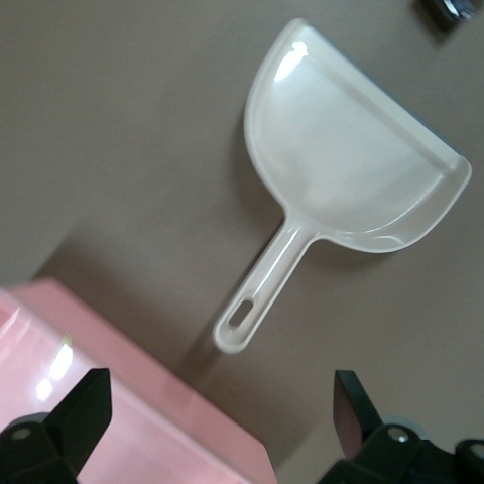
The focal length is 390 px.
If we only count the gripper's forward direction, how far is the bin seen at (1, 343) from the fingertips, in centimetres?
Around 22.3 centimetres to go.

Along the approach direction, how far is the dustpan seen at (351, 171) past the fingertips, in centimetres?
Roughly 25.3 centimetres ahead of the tips.

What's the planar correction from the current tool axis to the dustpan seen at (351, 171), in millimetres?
In the gripper frame, pointing the fingers straight at the dustpan seen at (351, 171) calls for a shift of 118 millimetres to the right and 118 millimetres up.

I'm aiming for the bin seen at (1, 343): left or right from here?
Left!

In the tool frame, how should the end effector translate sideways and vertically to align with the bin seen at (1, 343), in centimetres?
To line the gripper up with the bin seen at (1, 343) in its own frame, it should move 23.8 centimetres to the left and 5.6 centimetres down.

